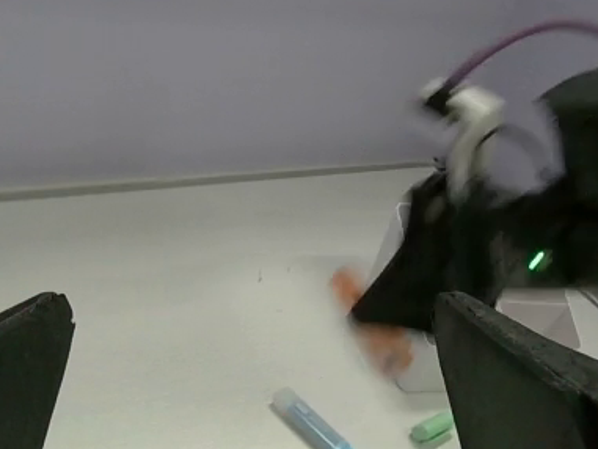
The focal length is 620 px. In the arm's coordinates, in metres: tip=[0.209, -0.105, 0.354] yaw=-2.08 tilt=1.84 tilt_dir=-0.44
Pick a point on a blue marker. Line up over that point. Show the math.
Blue marker: pixel (292, 408)
Spot straight below the gripper: below the image
Gap right in the image ≈ 0.106 m
Gap up in the image ≈ 0.251 m
Image right, in the arm's axes = (cos(yaw), sin(yaw)) = (cos(-2.08), sin(-2.08)) = (-0.487, -0.873)
Image up, in the arm's axes = (-sin(yaw), cos(yaw)) = (0.873, -0.487)
Move = gap right × image right + gap up × image up = 0.106 × (-0.487, -0.873) + 0.251 × (0.873, -0.487) = (0.168, -0.215) m
Goal = tip + move = (0.209, -0.105) + (0.168, -0.215) = (0.377, -0.320) m
Distance to move = √(0.168² + (-0.215)²) = 0.273 m
Lined up before moving (within 0.02 m)? 0.273 ≥ 0.02, so no
